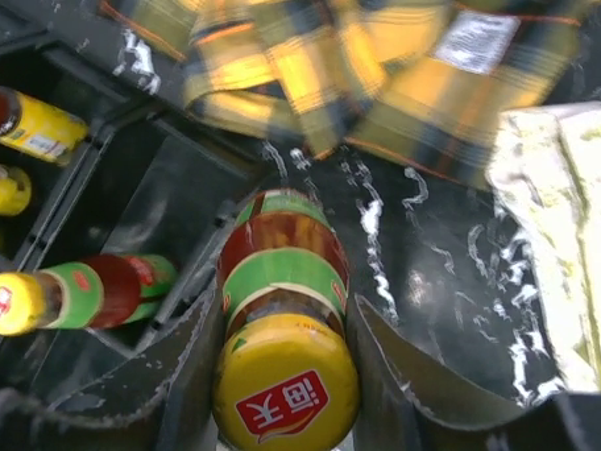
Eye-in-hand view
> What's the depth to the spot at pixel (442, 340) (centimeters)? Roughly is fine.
Around 42 centimeters
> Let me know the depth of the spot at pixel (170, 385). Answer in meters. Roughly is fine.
Around 0.08 meters
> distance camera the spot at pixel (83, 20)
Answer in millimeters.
Around 481 millimeters
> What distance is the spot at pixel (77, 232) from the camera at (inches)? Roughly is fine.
Around 16 inches
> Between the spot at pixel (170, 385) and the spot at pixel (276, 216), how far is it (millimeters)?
Around 90 millimeters
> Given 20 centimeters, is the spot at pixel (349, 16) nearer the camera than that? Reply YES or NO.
NO
